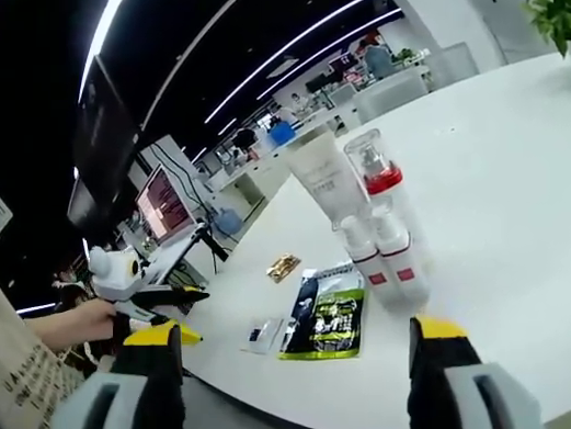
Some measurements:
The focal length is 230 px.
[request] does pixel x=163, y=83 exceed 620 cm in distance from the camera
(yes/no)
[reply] no
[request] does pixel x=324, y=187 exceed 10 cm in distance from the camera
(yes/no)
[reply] yes
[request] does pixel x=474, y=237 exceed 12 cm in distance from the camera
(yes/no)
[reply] yes
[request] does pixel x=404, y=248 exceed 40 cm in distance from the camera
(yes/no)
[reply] no
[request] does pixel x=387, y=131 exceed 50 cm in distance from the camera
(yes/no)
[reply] yes
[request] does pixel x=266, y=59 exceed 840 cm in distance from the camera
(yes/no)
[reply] no
